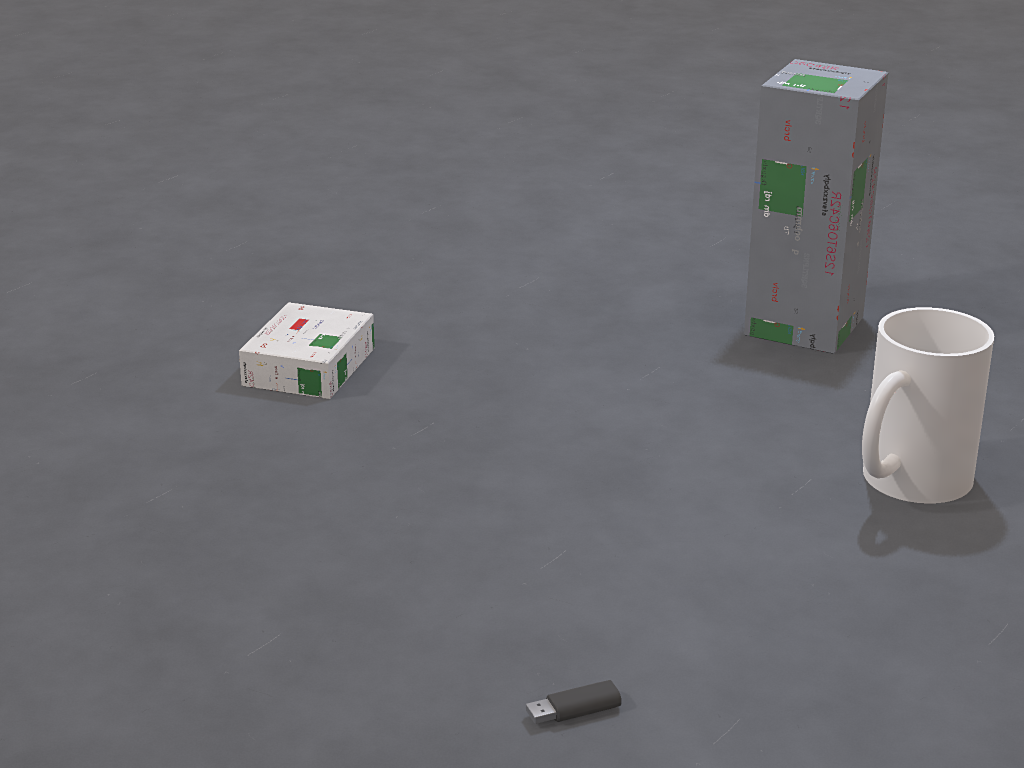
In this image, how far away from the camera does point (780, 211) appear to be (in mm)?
1233

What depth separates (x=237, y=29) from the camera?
2.023 m

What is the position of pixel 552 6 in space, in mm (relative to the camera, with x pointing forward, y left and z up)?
(2115, -49, 461)

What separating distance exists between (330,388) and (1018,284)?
562 millimetres

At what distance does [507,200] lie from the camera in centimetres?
153.4

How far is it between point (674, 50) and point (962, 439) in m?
0.984

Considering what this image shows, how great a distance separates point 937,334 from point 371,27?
1.103 meters

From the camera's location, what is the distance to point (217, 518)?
3.471 feet

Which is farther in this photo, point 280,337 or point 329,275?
point 329,275

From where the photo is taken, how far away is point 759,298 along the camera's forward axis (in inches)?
49.99

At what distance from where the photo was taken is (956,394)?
3.415 ft

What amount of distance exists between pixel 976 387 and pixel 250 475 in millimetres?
454

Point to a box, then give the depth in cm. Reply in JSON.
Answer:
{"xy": [307, 350], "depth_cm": 120.0}

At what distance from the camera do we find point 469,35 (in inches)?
78.79

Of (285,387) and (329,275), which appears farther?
(329,275)

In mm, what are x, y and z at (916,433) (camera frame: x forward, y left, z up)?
(1055, -246, -30)

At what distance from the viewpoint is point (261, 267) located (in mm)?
1401

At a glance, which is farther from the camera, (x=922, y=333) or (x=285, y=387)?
(x=285, y=387)
